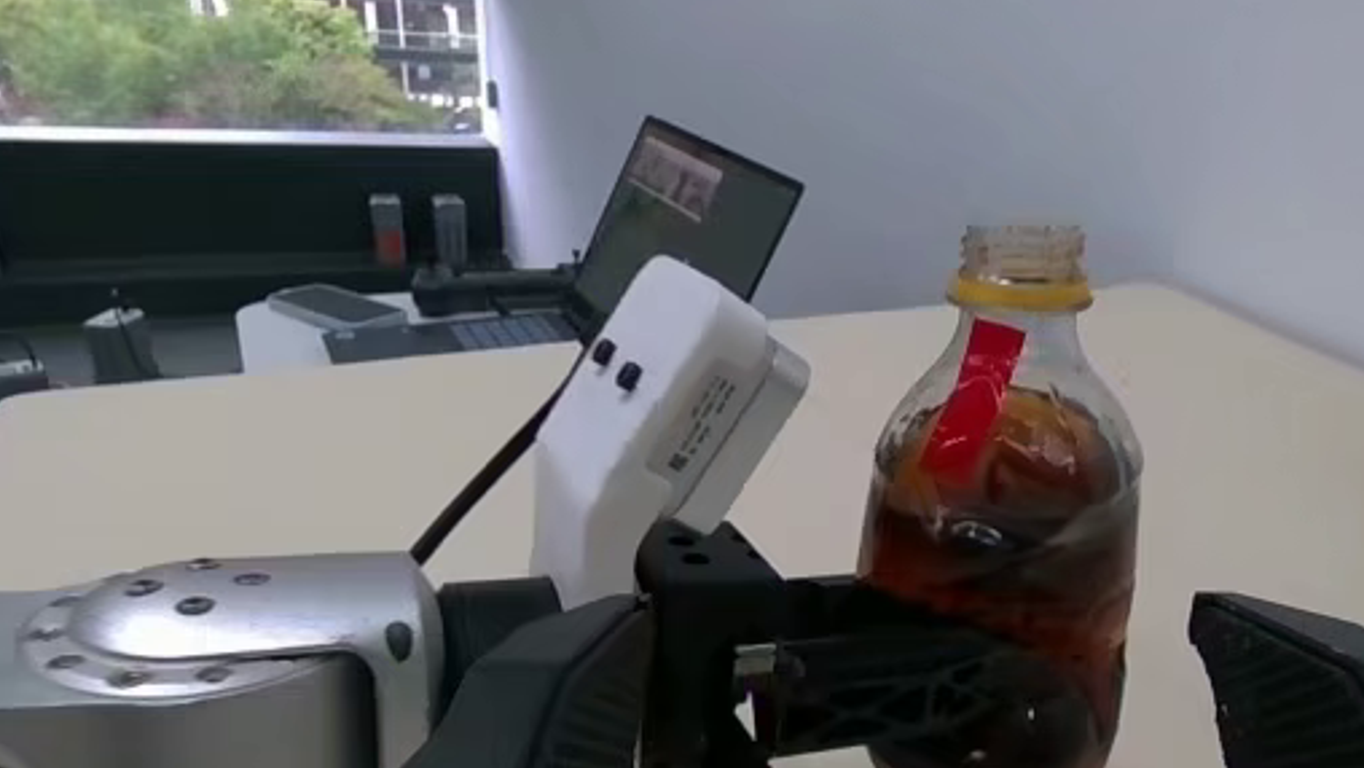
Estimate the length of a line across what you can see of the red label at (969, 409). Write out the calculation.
Real span ≈ 4.1 cm
Edges: (940, 485), (1002, 325)
Apparent span = sqrt((1002 - 940)^2 + (485 - 325)^2) = 172 px
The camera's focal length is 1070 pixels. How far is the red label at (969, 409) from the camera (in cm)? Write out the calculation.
Depth = focal length * real span / apparent span = 1070 * 4.1 / 172 = 25.5 cm
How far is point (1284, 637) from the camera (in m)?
0.089
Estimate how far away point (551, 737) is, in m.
0.073
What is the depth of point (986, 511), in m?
0.241
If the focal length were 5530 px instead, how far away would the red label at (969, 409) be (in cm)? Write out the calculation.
Depth = focal length * real span / apparent span = 5530 * 4.1 / 172 = 131.8 cm
